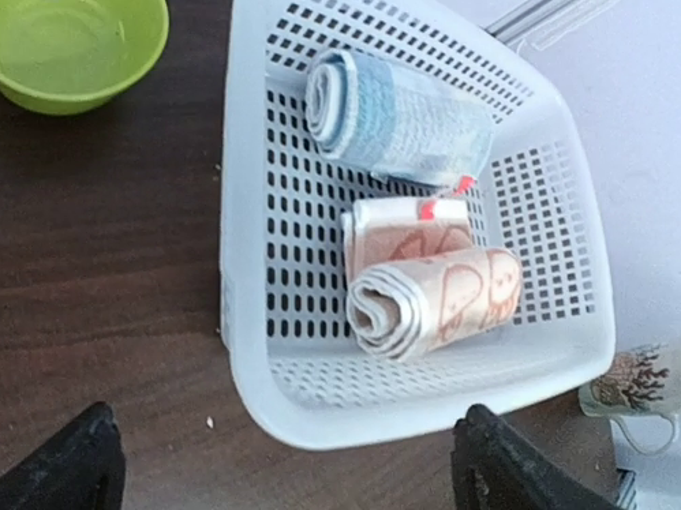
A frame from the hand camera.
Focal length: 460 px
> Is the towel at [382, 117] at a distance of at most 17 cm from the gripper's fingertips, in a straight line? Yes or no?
No.
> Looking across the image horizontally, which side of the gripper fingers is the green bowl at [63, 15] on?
Left.
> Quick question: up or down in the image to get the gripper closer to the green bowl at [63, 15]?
Up.
